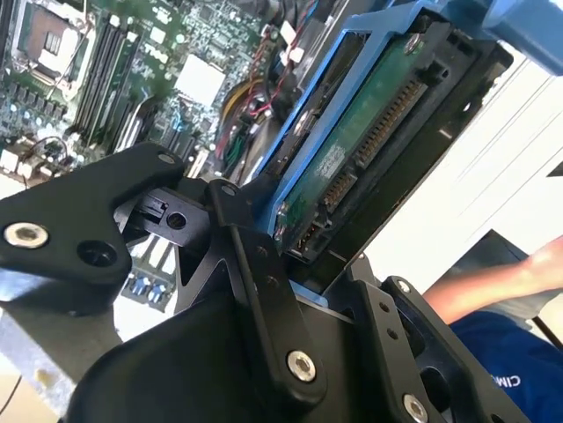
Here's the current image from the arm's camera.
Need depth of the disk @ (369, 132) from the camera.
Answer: It's roughly 10.2 centimeters from the lens.
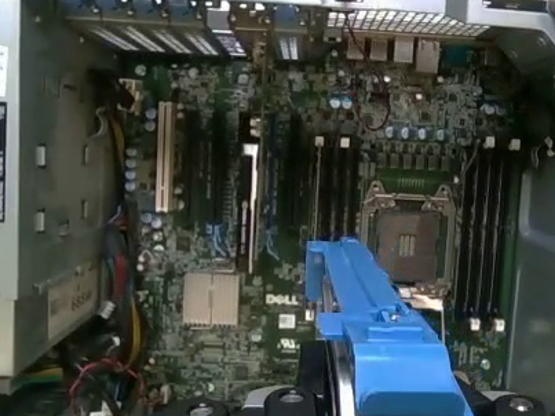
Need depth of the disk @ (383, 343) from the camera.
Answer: It's roughly 11.9 centimeters from the lens.
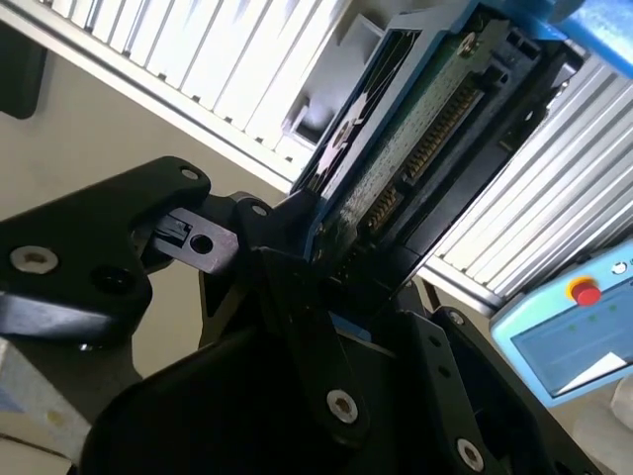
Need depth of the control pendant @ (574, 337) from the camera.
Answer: It's roughly 53.1 centimeters from the lens.
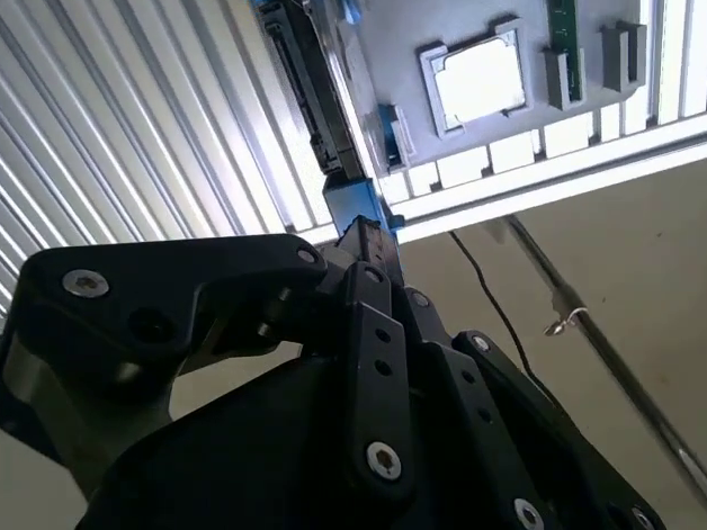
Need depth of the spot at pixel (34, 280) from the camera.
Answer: It's roughly 6.7 centimeters from the lens.
